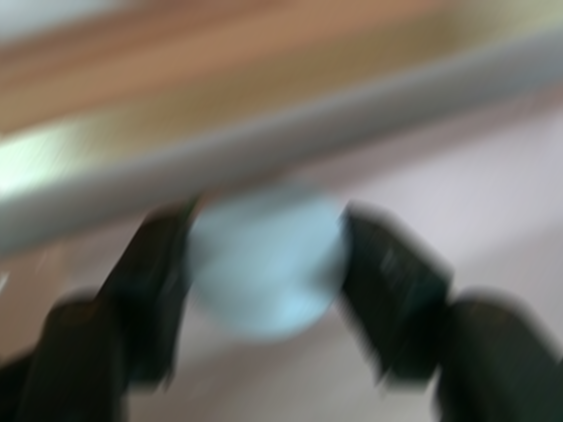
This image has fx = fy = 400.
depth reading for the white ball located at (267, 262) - 9.2cm
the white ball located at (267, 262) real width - 3.8cm
